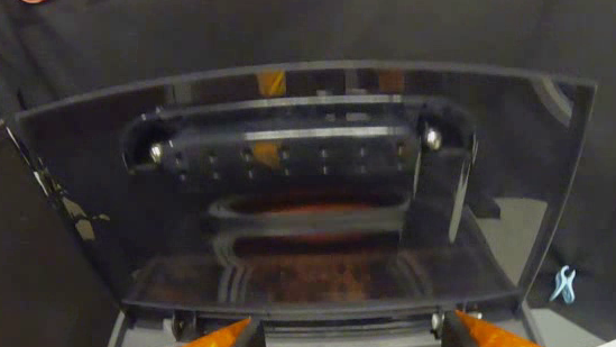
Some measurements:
Let me know the depth of the raised lid @ 300,188. Report lengths in cm.
about 21.2cm
The spot at pixel 104,170 vs the small pale-blue clip @ 564,284: is the first one nearer the camera? (yes/no)
yes
The spot at pixel 515,254 is it farther from camera than the spot at pixel 412,90? (yes/no)
yes
distance camera the spot at pixel 314,222
Report lengths in cm.
about 23.5cm
